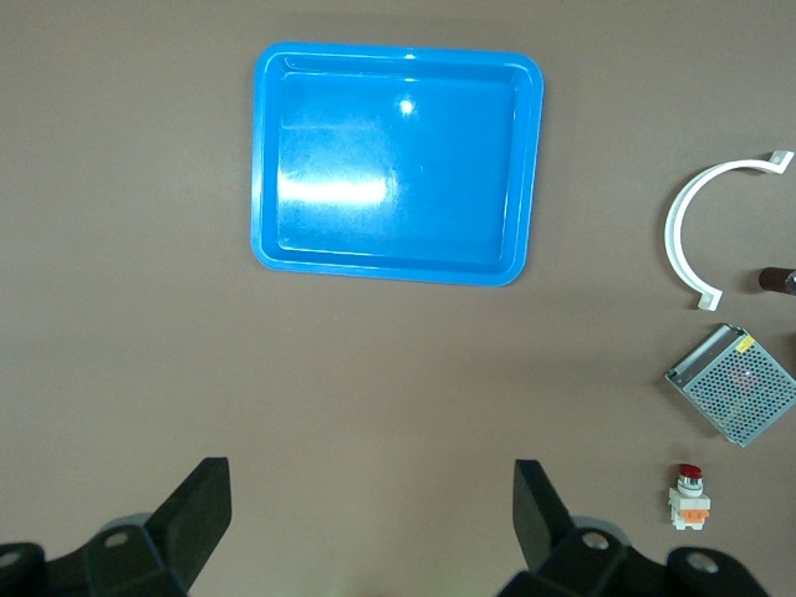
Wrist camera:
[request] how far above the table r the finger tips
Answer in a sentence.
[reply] I'd estimate 0.457 m.
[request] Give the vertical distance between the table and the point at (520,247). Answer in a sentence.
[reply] Its height is 0.027 m.
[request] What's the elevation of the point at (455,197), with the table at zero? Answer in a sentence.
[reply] It's 0.000 m up.
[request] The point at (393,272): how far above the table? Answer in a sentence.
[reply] It's 0.025 m up.
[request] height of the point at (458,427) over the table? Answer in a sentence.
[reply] It's 0.000 m up.
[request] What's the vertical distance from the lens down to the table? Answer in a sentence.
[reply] The camera is at 0.609 m.
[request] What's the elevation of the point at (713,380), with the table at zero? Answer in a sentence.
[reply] Its height is 0.038 m.
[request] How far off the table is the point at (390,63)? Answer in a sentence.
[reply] Its height is 0.020 m.
